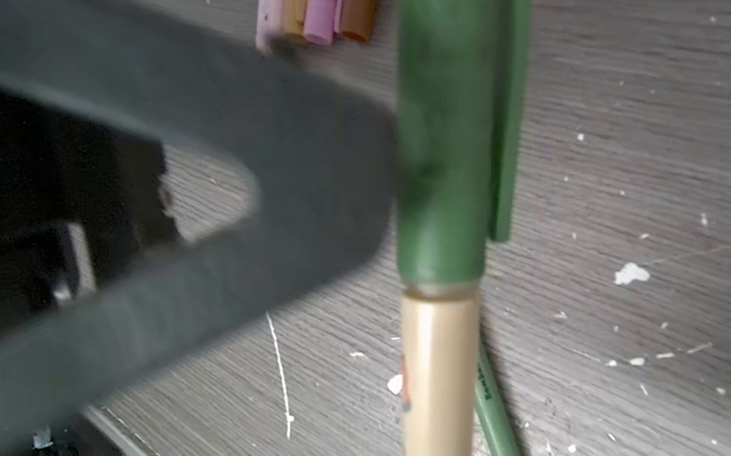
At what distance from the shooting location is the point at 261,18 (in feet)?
0.878

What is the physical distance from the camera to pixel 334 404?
0.784ft

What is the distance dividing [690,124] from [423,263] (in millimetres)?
138

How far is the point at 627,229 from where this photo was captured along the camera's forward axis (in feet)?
0.551

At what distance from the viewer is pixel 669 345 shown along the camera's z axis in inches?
6.12

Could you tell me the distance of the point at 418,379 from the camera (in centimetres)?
7.2

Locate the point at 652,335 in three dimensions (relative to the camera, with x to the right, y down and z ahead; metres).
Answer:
(0.098, 0.034, 0.159)

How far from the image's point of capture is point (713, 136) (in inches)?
6.13

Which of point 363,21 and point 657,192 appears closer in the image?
point 657,192

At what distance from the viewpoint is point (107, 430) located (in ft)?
1.134

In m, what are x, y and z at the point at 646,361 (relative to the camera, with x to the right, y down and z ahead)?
(0.096, 0.043, 0.159)

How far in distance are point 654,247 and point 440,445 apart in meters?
0.128

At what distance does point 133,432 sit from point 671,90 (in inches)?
13.44

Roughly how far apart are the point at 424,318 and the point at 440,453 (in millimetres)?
20

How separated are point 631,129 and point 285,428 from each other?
0.202 m

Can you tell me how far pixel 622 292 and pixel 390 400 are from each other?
10.8 centimetres

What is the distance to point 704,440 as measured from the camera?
14.6 centimetres

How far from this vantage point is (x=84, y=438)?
1.130 feet

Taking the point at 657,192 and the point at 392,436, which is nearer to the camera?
the point at 657,192

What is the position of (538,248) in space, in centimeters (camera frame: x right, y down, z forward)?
(6.5, 0.8, 18.6)
